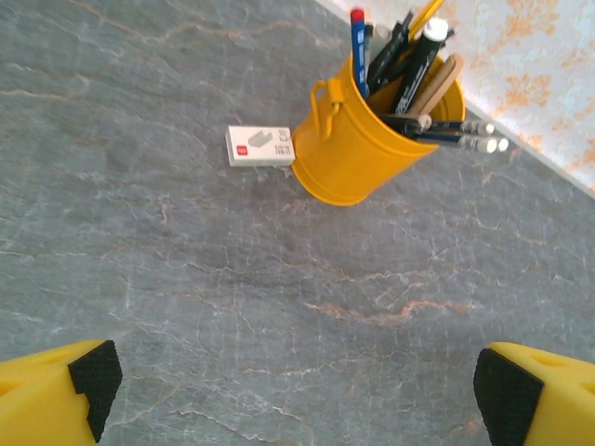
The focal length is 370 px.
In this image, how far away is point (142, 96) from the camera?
29.7 centimetres

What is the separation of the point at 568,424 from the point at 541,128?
0.528m

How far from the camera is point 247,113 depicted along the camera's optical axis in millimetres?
329

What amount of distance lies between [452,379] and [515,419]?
0.919ft

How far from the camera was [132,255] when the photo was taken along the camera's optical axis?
0.258 m

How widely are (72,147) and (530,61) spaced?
1.569 feet

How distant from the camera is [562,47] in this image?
1.291 feet

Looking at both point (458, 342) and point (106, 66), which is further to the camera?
point (458, 342)

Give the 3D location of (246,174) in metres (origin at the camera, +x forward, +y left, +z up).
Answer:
(0.310, 0.039, 0.042)

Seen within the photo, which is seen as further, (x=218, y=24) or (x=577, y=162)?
(x=577, y=162)

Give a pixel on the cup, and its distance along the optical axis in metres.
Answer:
(367, 139), 0.242 metres

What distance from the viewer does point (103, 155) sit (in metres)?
0.271

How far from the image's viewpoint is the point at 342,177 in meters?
0.289

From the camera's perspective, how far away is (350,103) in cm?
23.5

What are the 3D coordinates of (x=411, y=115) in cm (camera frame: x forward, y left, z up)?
(23.5, -7.6, 7.0)

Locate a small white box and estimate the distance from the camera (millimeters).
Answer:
(260, 146), 306 millimeters

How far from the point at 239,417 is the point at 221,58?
0.990ft

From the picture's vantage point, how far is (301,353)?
0.920 feet

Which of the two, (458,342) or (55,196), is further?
(458,342)
